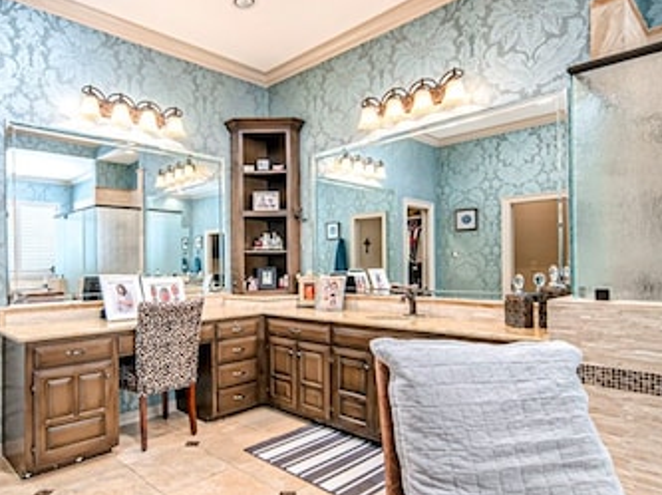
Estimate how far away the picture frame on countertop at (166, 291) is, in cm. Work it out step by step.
Opposite edges: (142, 289), (186, 289)
Real size ≈ 34.7 cm
Apparent size = 186 - 142 = 44 px
Focal length ≈ 460 px
Distance = focal length · real size / apparent size = 460 · 34.7 / 44 = 362.8 cm
